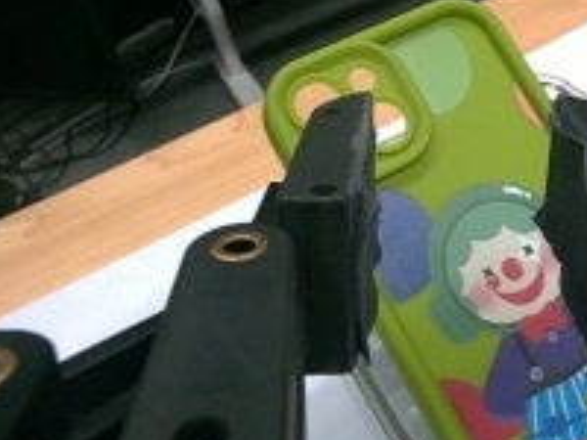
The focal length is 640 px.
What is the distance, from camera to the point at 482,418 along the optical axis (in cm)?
15.6

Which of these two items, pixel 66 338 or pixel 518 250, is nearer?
pixel 518 250

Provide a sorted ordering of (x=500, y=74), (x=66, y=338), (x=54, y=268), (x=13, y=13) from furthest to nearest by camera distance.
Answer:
1. (x=13, y=13)
2. (x=54, y=268)
3. (x=66, y=338)
4. (x=500, y=74)

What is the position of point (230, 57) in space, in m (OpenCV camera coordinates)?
(-0.152, -0.408, 1.628)

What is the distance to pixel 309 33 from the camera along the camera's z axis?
1.766 meters

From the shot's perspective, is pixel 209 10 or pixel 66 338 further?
pixel 209 10

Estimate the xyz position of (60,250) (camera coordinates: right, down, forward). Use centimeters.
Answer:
(-11.3, 1.5, 34.7)

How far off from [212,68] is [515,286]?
1.707m

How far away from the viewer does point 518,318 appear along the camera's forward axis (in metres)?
0.161

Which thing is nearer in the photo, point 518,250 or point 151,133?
point 518,250

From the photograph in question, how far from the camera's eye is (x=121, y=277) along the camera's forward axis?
292 millimetres

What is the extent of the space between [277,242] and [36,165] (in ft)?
5.698

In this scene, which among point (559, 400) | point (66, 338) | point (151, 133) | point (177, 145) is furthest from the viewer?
point (151, 133)

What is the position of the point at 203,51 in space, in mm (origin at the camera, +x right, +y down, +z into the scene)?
(-244, -476, 1844)

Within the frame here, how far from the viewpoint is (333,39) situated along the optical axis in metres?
1.709

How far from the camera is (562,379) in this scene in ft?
0.513

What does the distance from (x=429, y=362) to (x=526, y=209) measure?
0.049 m

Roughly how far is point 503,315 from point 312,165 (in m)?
0.095

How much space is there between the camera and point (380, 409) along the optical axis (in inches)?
8.18

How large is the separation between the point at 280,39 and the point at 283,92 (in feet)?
5.477

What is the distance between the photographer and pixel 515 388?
0.514 ft

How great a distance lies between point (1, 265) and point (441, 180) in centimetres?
26.0

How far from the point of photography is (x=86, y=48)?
4.919 feet
